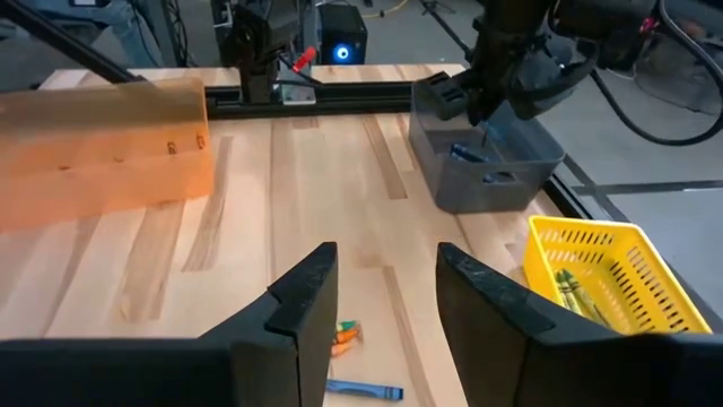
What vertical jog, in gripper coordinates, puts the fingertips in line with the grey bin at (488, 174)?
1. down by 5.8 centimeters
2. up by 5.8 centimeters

1.

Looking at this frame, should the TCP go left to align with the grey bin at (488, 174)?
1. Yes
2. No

2.

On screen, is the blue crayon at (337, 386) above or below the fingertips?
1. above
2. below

2.

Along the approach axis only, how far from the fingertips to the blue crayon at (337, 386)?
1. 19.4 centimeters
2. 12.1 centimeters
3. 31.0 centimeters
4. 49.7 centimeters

2.

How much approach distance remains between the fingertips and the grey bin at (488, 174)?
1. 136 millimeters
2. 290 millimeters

2.

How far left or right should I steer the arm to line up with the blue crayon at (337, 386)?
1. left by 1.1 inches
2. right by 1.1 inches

1.

